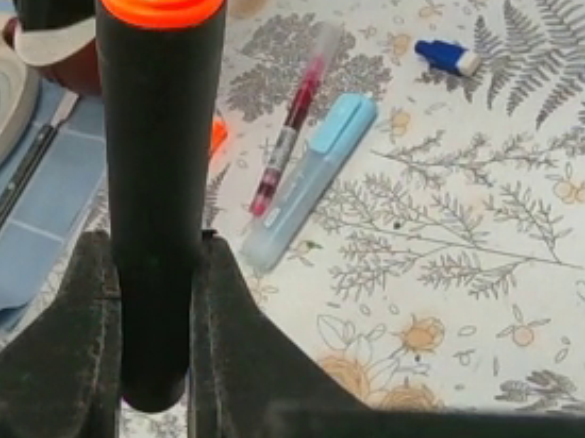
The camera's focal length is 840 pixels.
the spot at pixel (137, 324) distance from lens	128 millimetres
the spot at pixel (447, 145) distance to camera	472 millimetres
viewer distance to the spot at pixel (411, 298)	439 millimetres
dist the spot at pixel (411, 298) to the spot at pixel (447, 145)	90 millimetres
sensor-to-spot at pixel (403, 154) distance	483 millimetres
